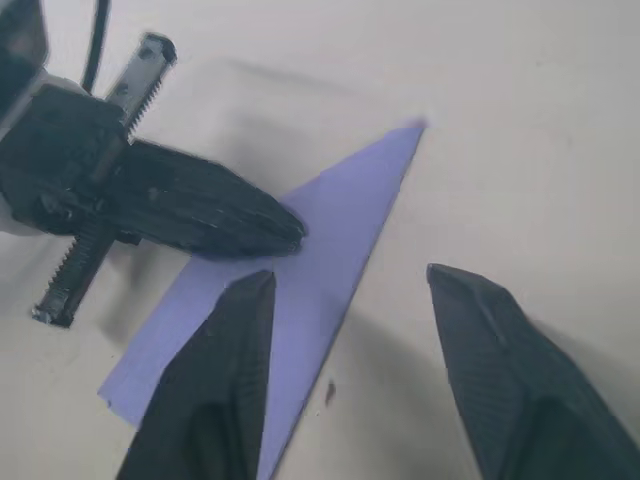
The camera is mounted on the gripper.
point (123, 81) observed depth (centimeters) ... 15
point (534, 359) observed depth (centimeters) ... 6
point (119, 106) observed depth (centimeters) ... 14
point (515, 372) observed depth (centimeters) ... 6
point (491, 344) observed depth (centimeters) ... 7
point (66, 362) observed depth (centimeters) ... 16
